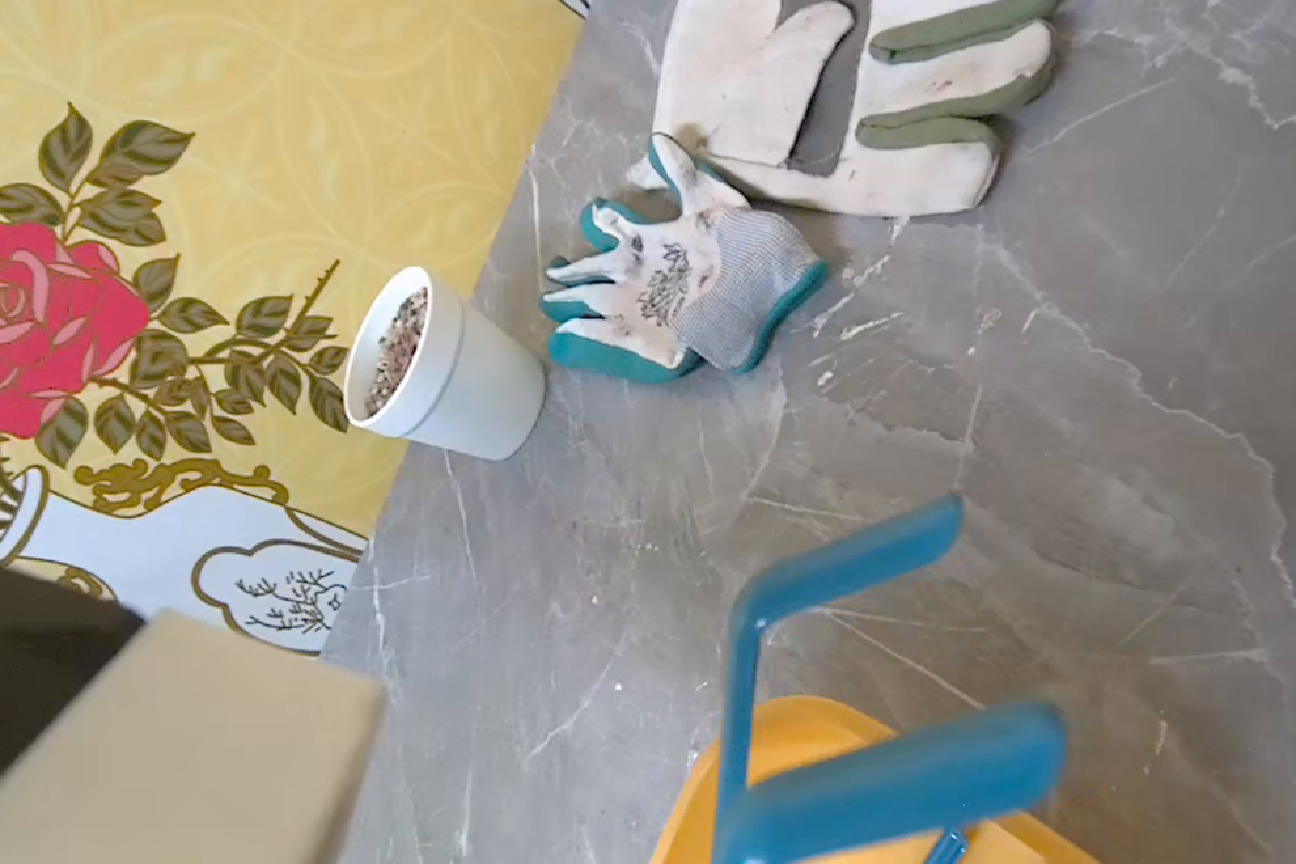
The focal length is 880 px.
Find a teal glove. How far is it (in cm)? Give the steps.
Location: (684, 292)
Edge pixels: (610, 374), (740, 193)
Size in pixels = √((740 − 610)² + (374 − 193)²) = 223 px
Physical size ≈ 11.0 cm
Depth = focal length × physical size / size in pixels = 880 × 11.0 / 223 = 43.4 cm
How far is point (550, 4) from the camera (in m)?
0.71
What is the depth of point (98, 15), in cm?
53.0
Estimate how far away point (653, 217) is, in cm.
50.3
